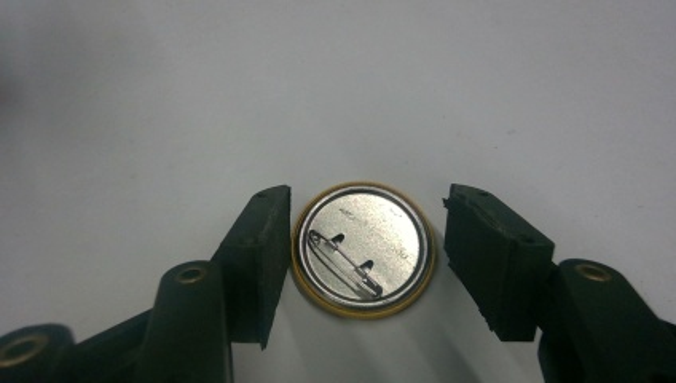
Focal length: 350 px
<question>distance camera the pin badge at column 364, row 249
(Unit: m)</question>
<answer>approximately 0.107m</answer>
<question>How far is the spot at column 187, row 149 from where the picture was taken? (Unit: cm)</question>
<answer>approximately 13.0cm</answer>
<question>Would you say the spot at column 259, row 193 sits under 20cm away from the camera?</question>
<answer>yes</answer>
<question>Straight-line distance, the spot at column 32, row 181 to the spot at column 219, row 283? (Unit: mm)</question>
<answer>approximately 111mm</answer>
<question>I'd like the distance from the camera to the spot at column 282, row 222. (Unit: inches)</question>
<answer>approximately 3.4in</answer>
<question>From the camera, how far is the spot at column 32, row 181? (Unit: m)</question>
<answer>approximately 0.124m</answer>
